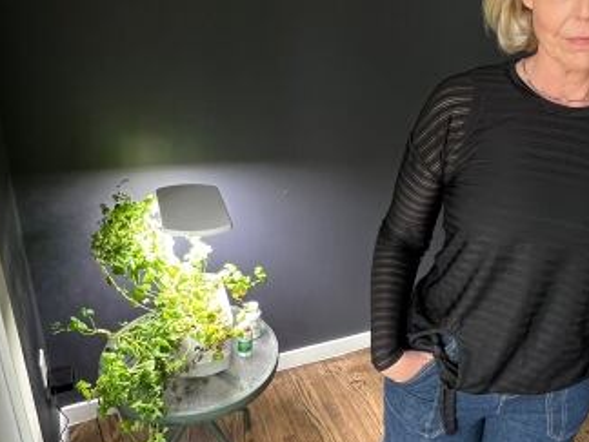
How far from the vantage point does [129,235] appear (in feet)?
4.26

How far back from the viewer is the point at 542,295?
84cm

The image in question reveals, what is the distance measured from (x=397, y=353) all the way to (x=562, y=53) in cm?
56

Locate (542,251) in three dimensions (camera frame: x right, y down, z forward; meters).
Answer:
(0.38, 0.05, 0.80)

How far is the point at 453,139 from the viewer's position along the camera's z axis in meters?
0.85

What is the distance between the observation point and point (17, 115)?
4.67ft

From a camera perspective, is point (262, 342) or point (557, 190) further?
point (262, 342)

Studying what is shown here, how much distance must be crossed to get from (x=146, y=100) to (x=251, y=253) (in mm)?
565

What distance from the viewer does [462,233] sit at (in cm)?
86

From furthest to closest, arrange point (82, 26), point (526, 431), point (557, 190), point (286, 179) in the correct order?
1. point (286, 179)
2. point (82, 26)
3. point (526, 431)
4. point (557, 190)

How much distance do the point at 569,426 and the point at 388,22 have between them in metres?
1.20

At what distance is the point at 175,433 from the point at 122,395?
560 mm

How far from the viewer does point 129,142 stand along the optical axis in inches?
60.6

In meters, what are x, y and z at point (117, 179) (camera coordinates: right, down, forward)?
(-0.45, -0.11, 1.57)

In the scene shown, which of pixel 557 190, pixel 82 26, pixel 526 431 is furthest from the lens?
pixel 82 26

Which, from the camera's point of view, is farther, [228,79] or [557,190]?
[228,79]

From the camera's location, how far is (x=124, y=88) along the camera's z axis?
1.48 m

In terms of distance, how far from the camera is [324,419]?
6.17 feet

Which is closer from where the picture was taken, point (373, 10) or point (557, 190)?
point (557, 190)

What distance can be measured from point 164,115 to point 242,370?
0.69 metres

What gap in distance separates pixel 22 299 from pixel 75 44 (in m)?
0.60

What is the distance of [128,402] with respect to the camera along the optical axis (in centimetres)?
124

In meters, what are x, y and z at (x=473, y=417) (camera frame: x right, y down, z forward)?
(0.33, 0.36, 0.98)
